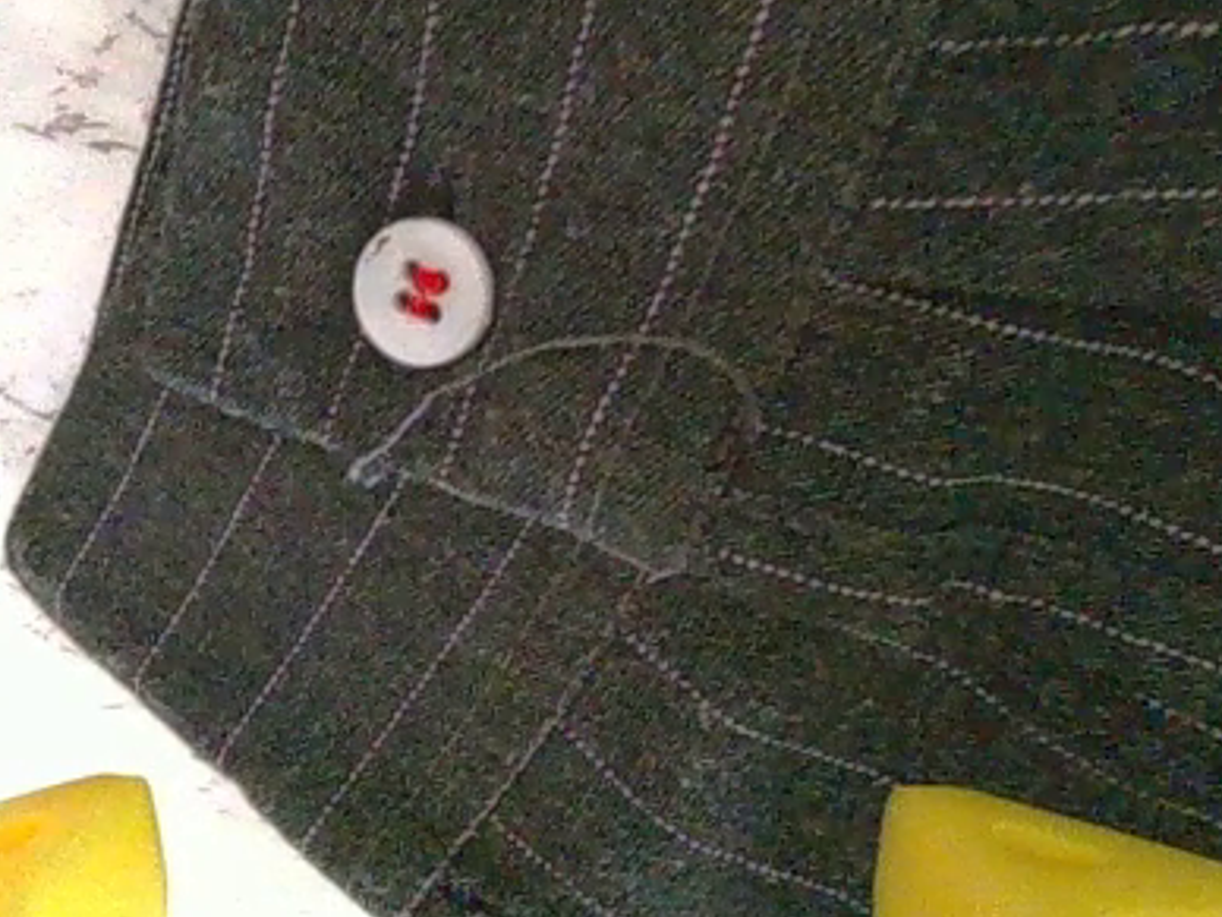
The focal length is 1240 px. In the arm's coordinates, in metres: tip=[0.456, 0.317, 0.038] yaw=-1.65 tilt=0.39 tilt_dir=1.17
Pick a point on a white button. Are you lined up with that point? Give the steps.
White button: pixel (426, 294)
Spot straight below the gripper: (580, 745)
Offset right in the image ≈ -0.013 m
Offset up in the image ≈ 0.038 m
Image right, in the arm's axes = (cos(yaw), sin(yaw)) = (cos(-1.65), sin(-1.65)) = (-0.079, -0.997)
Image up, in the arm's axes = (-sin(yaw), cos(yaw)) = (0.997, -0.079)
Move = offset right × image right + offset up × image up = -0.013 × (-0.079, -0.997) + 0.038 × (0.997, -0.079) = (0.039, 0.010) m
Goal = tip + move = (0.456, 0.317) + (0.039, 0.010) = (0.495, 0.327) m
Length of the move = √(0.039² + 0.010²) = 0.040 m
Lined up (within 0.02 m)? 0.040 ≥ 0.02, so no
